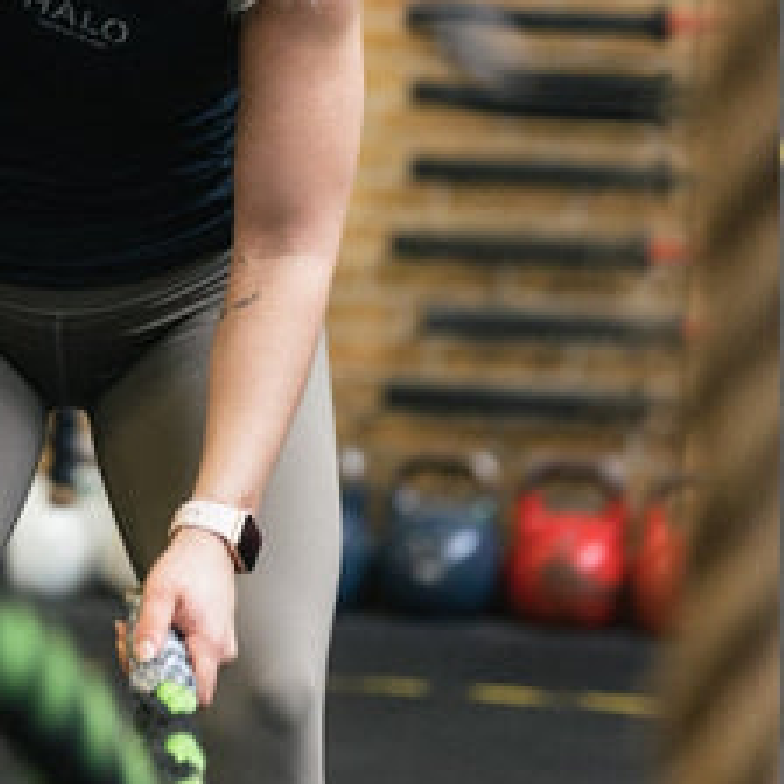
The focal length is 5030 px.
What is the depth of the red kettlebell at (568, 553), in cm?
805.0
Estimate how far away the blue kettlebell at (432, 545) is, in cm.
805.0
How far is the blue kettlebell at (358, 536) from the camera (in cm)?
810.3
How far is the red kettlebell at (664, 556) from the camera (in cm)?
806.8
